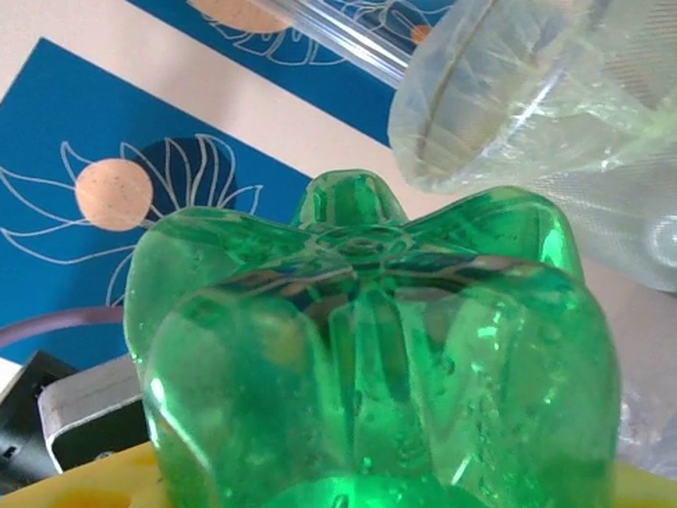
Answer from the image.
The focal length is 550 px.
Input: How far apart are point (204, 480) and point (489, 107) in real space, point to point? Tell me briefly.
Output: Straight line: 55.2 cm.
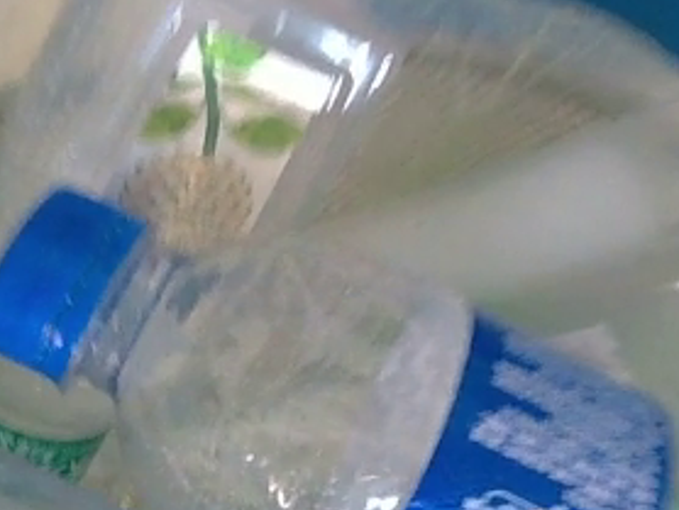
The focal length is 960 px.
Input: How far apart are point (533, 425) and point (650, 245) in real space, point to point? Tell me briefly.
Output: Straight line: 7.1 cm.
